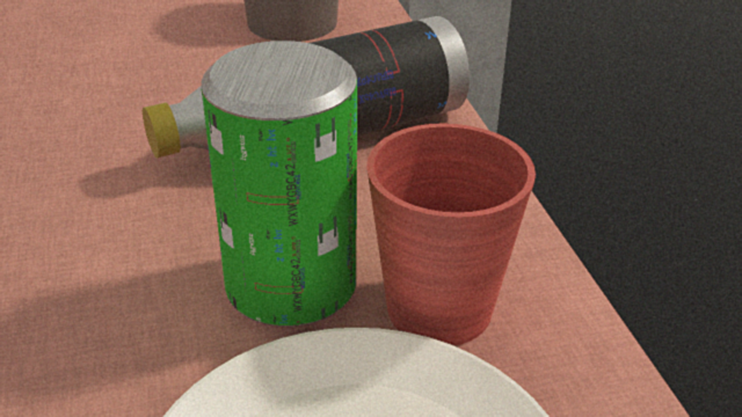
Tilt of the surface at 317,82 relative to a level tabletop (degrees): 0
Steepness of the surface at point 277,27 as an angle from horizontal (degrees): 86
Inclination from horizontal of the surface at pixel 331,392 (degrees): 1
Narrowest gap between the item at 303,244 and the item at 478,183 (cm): 0.6
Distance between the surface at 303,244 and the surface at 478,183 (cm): 9.1
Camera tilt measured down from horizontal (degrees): 36
